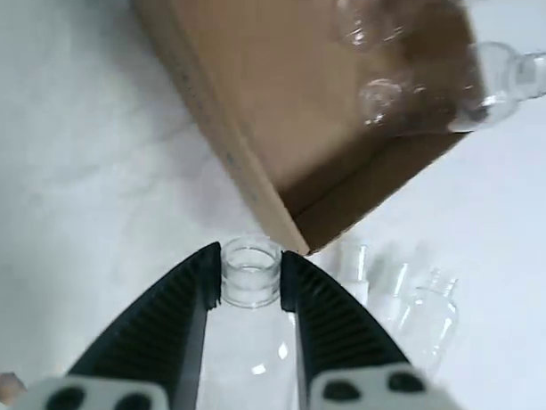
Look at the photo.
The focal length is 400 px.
Input: What depth does the camera see the point at (205, 30) at? No need to be exact.
Output: About 10 inches.
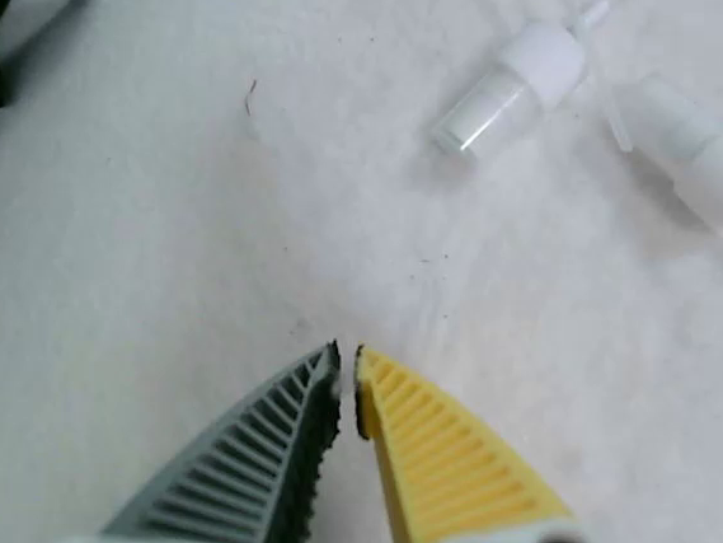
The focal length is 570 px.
Input: What depth does the camera see the point at (526, 101) at? No need to be exact.
Output: About 7 inches.
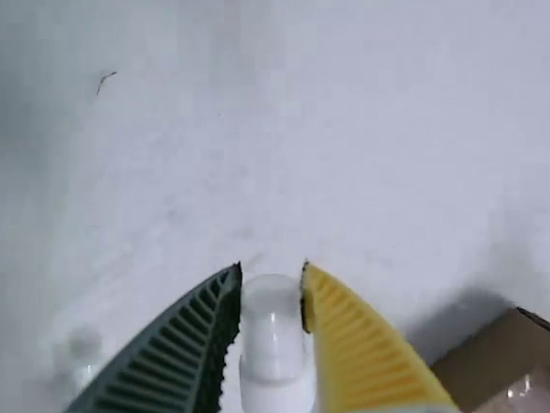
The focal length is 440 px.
Input: What depth does the camera see the point at (252, 103) at? No need to be exact.
Output: About 9 inches.
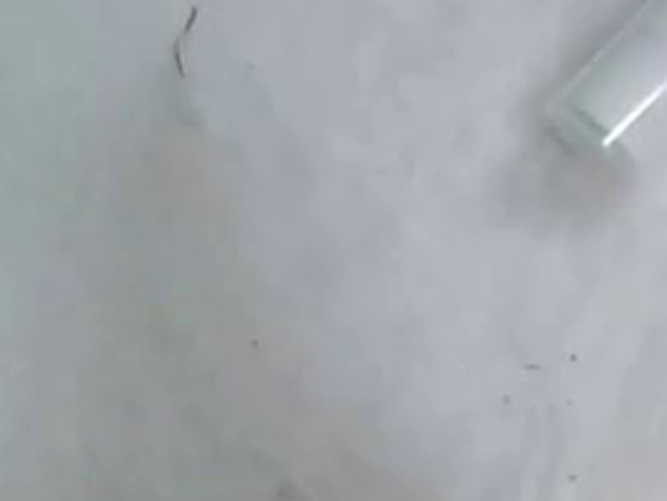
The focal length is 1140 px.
Input: What depth does the camera see the point at (269, 246) at? No need to be exact.
Output: About 8 inches.
